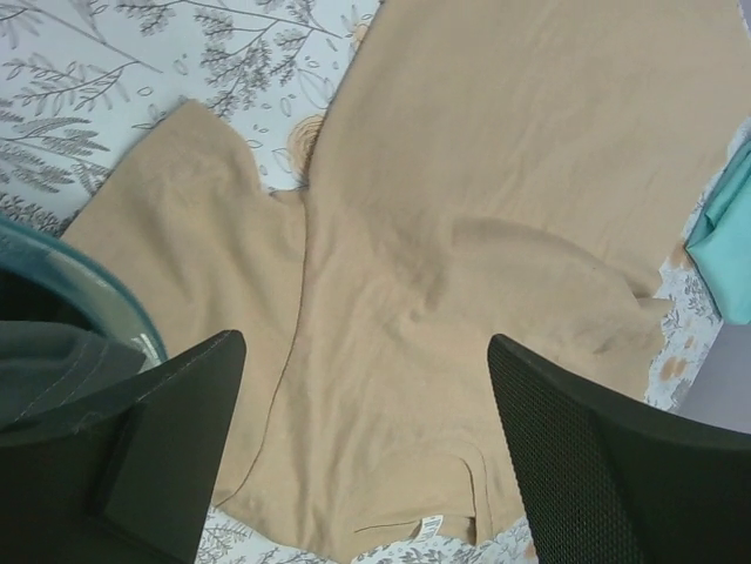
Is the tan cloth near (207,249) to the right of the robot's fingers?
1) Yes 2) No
2)
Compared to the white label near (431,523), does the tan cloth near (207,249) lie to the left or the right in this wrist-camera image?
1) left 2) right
1)
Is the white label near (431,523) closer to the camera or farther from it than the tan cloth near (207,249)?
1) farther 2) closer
1)
